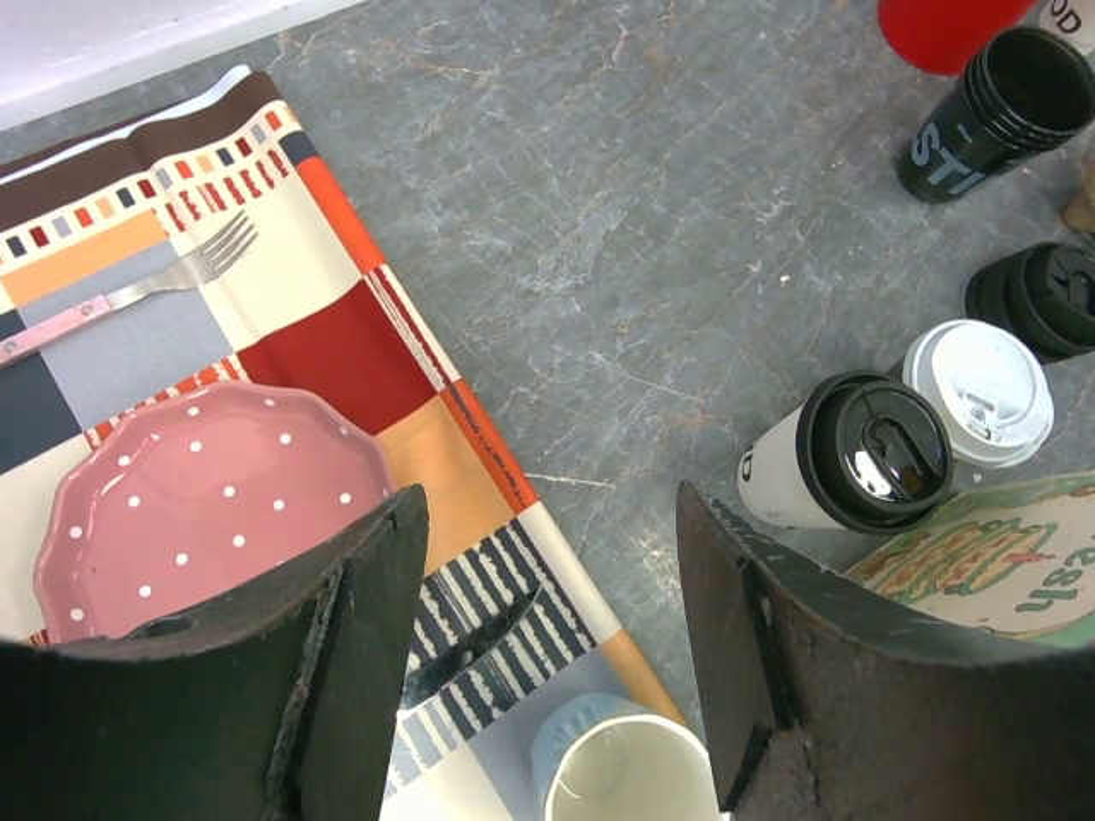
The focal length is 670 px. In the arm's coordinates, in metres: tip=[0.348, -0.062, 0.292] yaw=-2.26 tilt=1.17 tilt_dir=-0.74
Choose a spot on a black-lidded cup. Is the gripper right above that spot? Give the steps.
Black-lidded cup: pixel (863, 455)
Spot straight below the gripper: (499, 570)
Error right in the picture ≈ 0.179 m
Error up in the picture ≈ 0.050 m
Picture right, in the arm's axes = (cos(yaw), sin(yaw)) = (cos(-2.26), sin(-2.26)) = (-0.636, -0.772)
Picture up, in the arm's axes = (-sin(yaw), cos(yaw)) = (0.772, -0.636)
Move = error right × picture right + error up × picture up = 0.179 × (-0.636, -0.772) + 0.050 × (0.772, -0.636) = (-0.075, -0.170) m
Goal = tip + move = (0.348, -0.062) + (-0.075, -0.170) = (0.273, -0.232) m
Length of the move = √((-0.075)² + (-0.170)²) = 0.186 m
Lined up (within 0.02 m)? 0.186 ≥ 0.02, so no
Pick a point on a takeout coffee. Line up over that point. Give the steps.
Takeout coffee: pixel (979, 389)
Spot straight below the gripper: (499, 570)
Error right in the picture ≈ 0.276 m
Error up in the picture ≈ 0.099 m
Picture right, in the arm's axes = (cos(yaw), sin(yaw)) = (cos(-2.26), sin(-2.26)) = (-0.636, -0.772)
Picture up, in the arm's axes = (-sin(yaw), cos(yaw)) = (0.772, -0.636)
Move = error right × picture right + error up × picture up = 0.276 × (-0.636, -0.772) + 0.099 × (0.772, -0.636) = (-0.099, -0.276) m
Goal = tip + move = (0.348, -0.062) + (-0.099, -0.276) = (0.249, -0.338) m
Length of the move = √((-0.099)² + (-0.276)²) = 0.293 m
Lined up to begin with (within 0.02 m)? 0.293 ≥ 0.02, so no
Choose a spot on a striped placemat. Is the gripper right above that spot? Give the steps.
Striped placemat: pixel (368, 351)
Spot straight below the gripper: (499, 570)
Error right in the picture ≈ -0.088 m
Error up in the picture ≈ 0.137 m
Picture right, in the arm's axes = (cos(yaw), sin(yaw)) = (cos(-2.26), sin(-2.26)) = (-0.636, -0.772)
Picture up, in the arm's axes = (-sin(yaw), cos(yaw)) = (0.772, -0.636)
Move = error right × picture right + error up × picture up = -0.088 × (-0.636, -0.772) + 0.137 × (0.772, -0.636) = (0.162, -0.019) m
Goal = tip + move = (0.348, -0.062) + (0.162, -0.019) = (0.510, -0.081) m
Length of the move = √(0.162² + (-0.019)²) = 0.163 m
Lined up (within 0.02 m)? 0.163 ≥ 0.02, so no
